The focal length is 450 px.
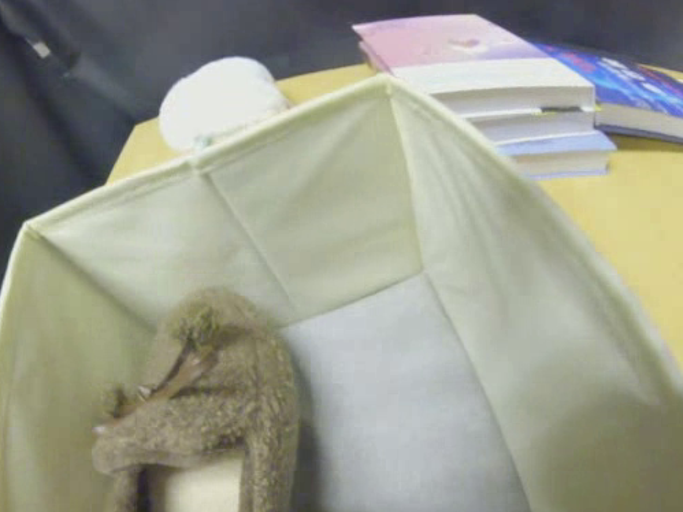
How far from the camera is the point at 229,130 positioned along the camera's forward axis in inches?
15.88

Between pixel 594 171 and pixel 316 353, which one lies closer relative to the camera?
pixel 316 353

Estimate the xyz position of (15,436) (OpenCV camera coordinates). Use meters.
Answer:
(-0.116, 0.068, 0.117)

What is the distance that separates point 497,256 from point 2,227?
0.60 m

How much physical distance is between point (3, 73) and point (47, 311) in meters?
0.60

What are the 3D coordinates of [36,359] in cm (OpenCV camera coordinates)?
(-12.3, 4.2, 14.8)

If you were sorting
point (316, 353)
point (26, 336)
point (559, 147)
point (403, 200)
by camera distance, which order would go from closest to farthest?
1. point (26, 336)
2. point (403, 200)
3. point (316, 353)
4. point (559, 147)

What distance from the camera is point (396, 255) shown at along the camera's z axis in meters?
0.27

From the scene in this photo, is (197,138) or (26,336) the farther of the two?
(197,138)

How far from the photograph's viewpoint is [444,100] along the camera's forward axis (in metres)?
0.32

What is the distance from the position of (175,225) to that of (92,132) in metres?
0.62

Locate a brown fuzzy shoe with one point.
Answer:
(204, 407)

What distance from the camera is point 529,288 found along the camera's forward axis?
0.15 m

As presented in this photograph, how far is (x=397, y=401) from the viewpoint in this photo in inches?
9.62

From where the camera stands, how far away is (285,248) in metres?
0.24

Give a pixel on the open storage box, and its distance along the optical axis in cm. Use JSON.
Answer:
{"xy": [572, 407], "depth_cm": 13.1}

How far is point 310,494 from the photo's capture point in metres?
0.22

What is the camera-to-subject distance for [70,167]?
622 mm

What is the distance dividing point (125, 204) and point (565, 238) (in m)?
0.17
